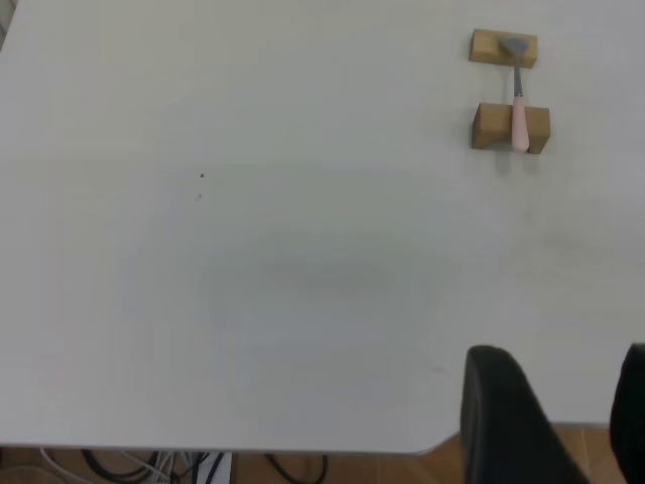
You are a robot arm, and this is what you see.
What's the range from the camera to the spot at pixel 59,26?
approx. 62.6 centimetres

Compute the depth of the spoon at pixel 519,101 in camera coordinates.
approx. 54.6 centimetres

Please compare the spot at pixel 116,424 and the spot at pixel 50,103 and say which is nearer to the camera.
the spot at pixel 116,424

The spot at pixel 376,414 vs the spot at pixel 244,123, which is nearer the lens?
the spot at pixel 376,414

